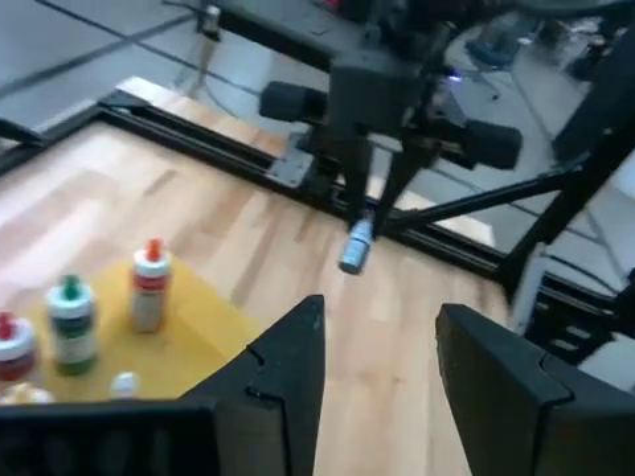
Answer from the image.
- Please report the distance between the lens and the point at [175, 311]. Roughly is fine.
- About 0.49 m
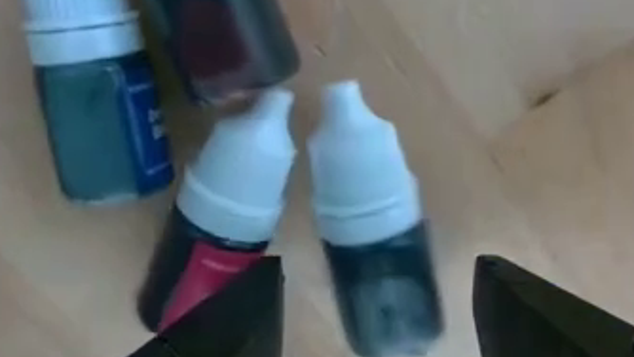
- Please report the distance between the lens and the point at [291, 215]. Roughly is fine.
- About 0.12 m
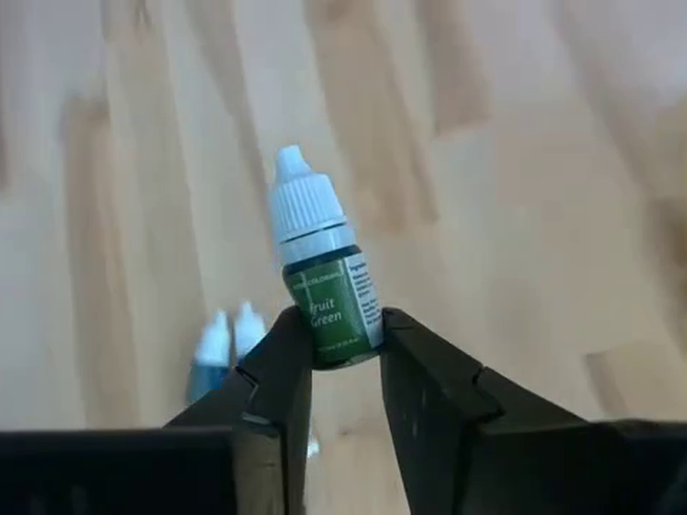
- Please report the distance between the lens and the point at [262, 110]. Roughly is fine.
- About 0.27 m
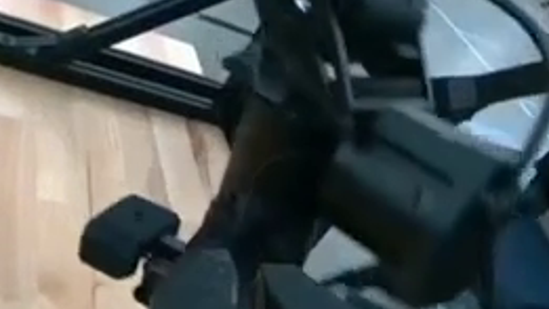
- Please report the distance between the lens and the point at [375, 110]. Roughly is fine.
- About 0.31 m
